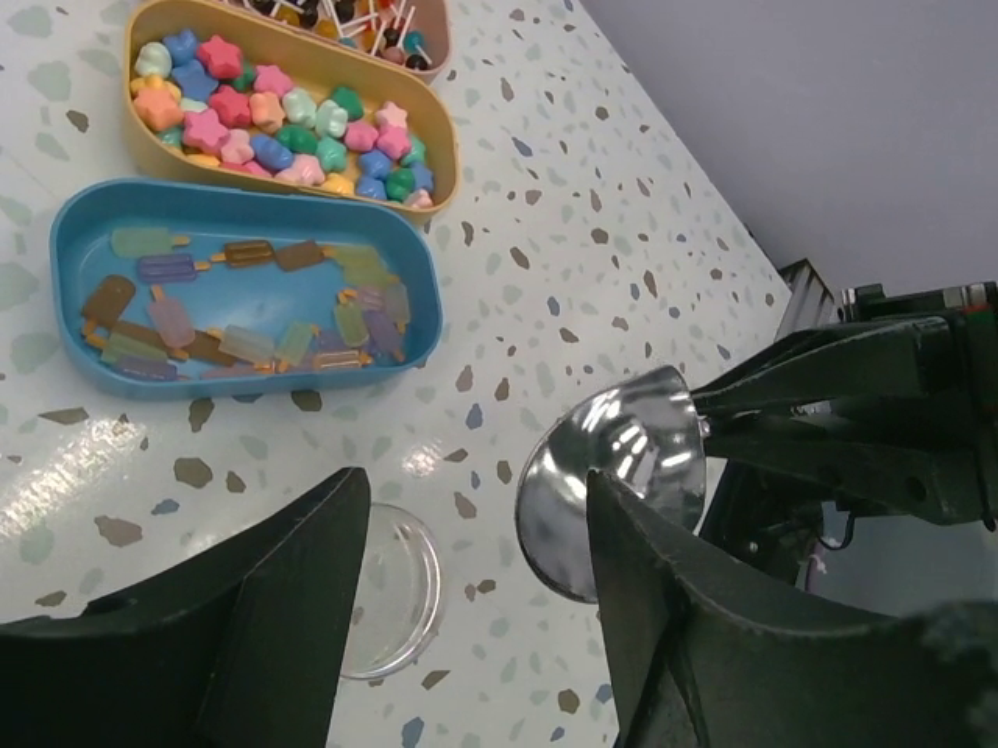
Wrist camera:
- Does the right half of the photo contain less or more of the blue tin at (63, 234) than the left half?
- Less
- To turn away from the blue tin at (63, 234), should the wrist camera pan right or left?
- Right
